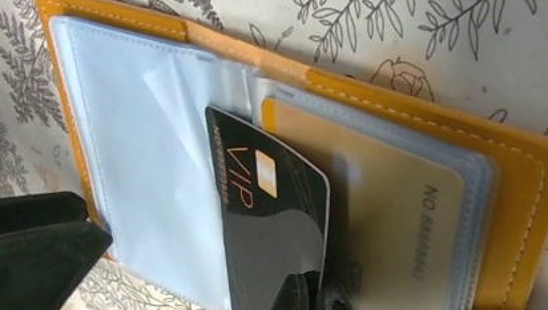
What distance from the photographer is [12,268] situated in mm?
197

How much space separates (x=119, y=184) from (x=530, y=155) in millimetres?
139

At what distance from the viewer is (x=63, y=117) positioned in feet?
0.743

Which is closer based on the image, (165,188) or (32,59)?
(165,188)

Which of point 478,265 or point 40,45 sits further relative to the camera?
point 40,45

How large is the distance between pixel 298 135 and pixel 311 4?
0.030 m

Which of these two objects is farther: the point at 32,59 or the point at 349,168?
the point at 32,59

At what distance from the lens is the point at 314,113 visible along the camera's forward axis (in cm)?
13.4

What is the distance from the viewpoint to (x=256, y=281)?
17.0 cm

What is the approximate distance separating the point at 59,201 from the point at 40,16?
0.234 ft

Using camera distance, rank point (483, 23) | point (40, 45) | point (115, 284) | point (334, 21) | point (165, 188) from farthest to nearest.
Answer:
point (115, 284)
point (40, 45)
point (165, 188)
point (334, 21)
point (483, 23)

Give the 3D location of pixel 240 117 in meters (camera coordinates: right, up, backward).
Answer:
(-0.008, 0.009, -0.150)

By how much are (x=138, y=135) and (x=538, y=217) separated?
12.2cm

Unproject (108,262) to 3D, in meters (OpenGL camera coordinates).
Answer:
(-0.073, -0.048, -0.256)

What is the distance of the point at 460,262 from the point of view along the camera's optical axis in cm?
11.9

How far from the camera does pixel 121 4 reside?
17.1 centimetres

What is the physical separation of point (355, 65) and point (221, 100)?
43mm

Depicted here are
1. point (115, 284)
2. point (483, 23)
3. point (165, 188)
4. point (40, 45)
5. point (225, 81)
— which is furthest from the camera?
point (115, 284)

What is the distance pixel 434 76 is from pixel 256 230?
70 mm

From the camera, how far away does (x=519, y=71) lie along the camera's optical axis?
0.339ft

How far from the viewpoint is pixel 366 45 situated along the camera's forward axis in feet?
0.405

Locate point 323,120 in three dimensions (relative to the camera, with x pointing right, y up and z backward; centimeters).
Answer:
(1.2, 0.8, -13.2)

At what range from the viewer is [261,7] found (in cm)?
13.9
